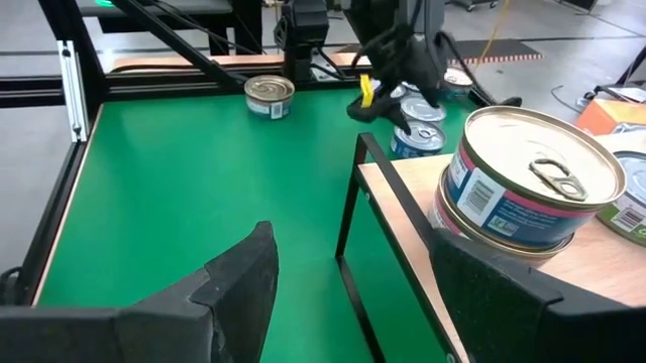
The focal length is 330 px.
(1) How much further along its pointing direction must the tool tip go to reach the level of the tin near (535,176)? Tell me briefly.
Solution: 6.5 centimeters along the approach axis.
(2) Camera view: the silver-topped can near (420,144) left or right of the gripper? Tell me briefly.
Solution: My answer: right.
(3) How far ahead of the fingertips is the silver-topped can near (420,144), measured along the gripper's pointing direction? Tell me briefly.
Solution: 40.5 centimeters ahead.
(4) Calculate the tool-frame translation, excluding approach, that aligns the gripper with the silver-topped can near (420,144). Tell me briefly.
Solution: Go 13.3 centimeters to the right and 6.8 centimeters down.
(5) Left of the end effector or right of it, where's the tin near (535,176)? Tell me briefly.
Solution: Right, I think.
